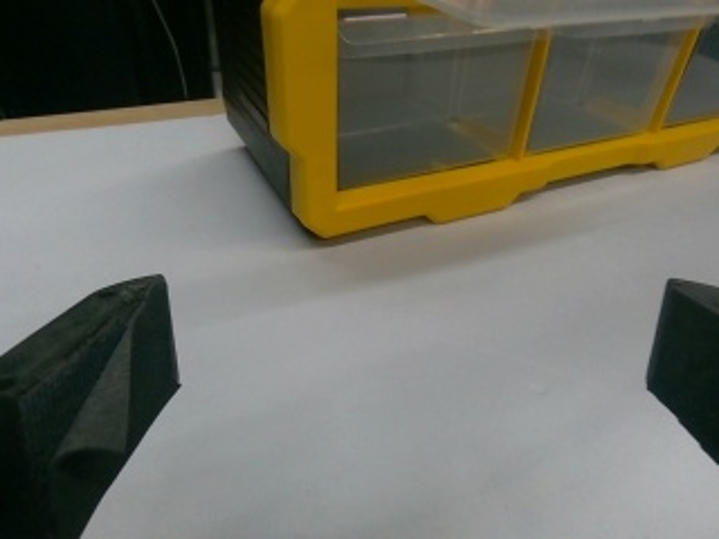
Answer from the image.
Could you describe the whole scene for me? Two dark gripper fingers reach in from the left and right edges over a mostly bare white surface. Behind them stands a yellow-framed organiser with see-through compartments that look empty. The background at the upper left is very dark, beyond a light brown table edge.
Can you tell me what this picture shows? A yellow and black storage unit with clear compartments sits on a white surface, with two dark gripper fingers in the foreground.
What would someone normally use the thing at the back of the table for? It is normally used for storing and sorting small items such as screws or other little parts.
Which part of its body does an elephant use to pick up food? An elephant picks up food with its trunk.
How distant is the organiser at 529,113 from the surface at 176,230? Reply in plain English. It comes to 20.1 cm.
